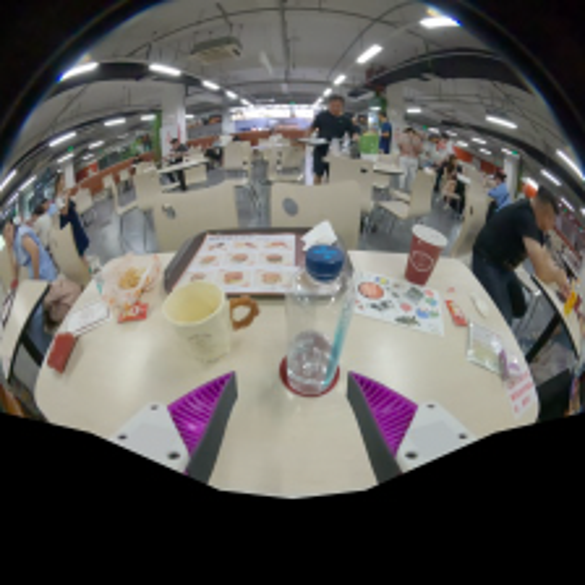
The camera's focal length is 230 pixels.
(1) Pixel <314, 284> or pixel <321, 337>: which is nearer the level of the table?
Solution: pixel <321, 337>
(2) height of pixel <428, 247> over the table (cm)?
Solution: 10.3
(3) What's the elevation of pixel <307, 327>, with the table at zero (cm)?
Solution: 15.6
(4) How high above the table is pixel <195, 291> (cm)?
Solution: 8.9
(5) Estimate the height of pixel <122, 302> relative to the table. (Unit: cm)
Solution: 2.2
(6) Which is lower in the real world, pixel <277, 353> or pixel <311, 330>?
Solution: pixel <277, 353>
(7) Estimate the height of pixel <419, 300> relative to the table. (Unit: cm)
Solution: 0.0
